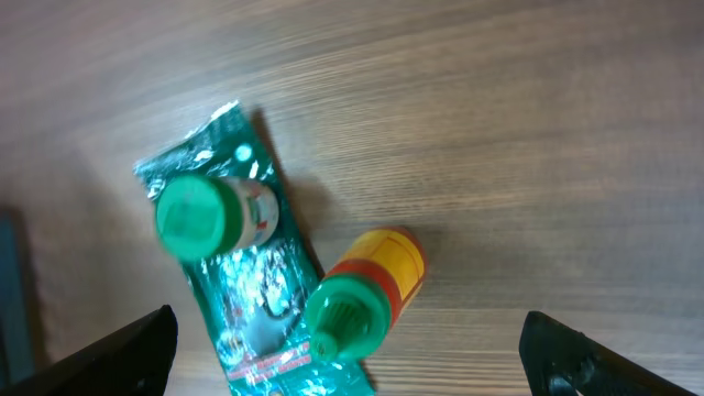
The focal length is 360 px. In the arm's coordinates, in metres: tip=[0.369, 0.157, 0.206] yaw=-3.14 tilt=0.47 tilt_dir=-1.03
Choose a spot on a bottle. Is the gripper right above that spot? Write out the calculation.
Bottle: at (216, 219)
Going straight down, the gripper lands at: (412, 235)
Gap right in the picture ≈ -0.134 m
Gap up in the picture ≈ 0.013 m
Picture right, in the arm's axes = (cos(yaw), sin(yaw)) = (cos(-3.14), sin(-3.14)) = (-1.000, -0.002)
Picture up, in the arm's axes = (-sin(yaw), cos(yaw)) = (0.002, -1.000)
Move = gap right × picture right + gap up × picture up = -0.134 × (-1.000, -0.002) + 0.013 × (0.002, -1.000) = (0.134, -0.013) m
New position = tip + move = (0.369, 0.157) + (0.134, -0.013) = (0.503, 0.144) m
Length of the move = √(0.134² + (-0.013)²) = 0.135 m
Lined up (within 0.02 m)? 0.135 ≥ 0.02, so no
